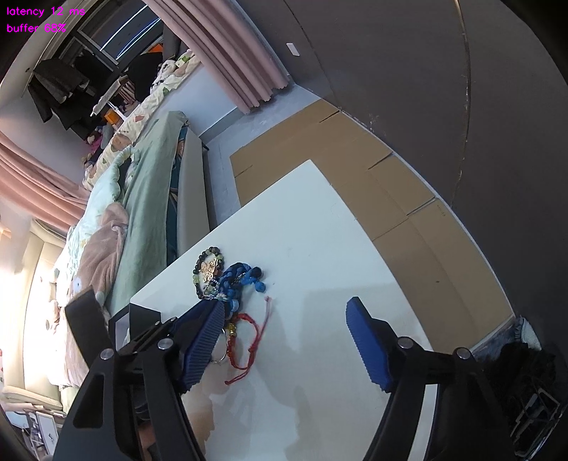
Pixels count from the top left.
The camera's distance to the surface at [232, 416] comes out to 18.3 centimeters.
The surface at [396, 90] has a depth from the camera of 45.3 centimeters.
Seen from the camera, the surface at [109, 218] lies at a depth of 55.6 centimeters.
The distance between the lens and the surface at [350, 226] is 20.8 centimeters.
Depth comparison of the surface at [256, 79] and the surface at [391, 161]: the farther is the surface at [256, 79].
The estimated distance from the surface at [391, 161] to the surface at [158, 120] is 146.3 centimeters.
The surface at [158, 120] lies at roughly 116.6 centimeters from the camera.
